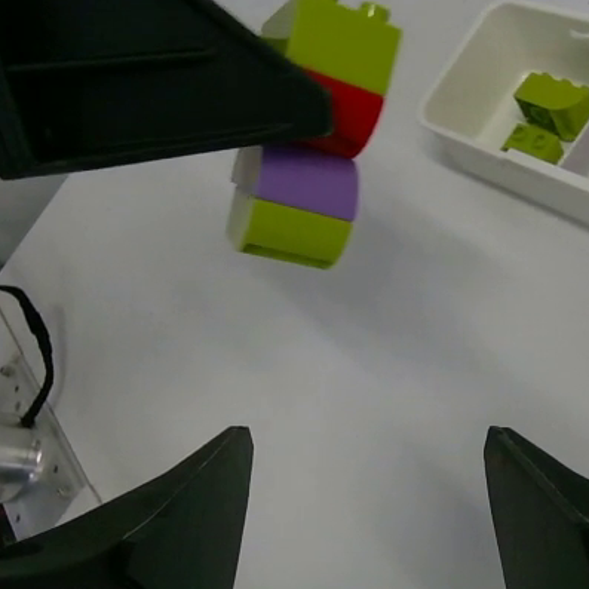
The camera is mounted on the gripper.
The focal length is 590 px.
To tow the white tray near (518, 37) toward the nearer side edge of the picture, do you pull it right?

yes

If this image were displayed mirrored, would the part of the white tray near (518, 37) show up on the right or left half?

left

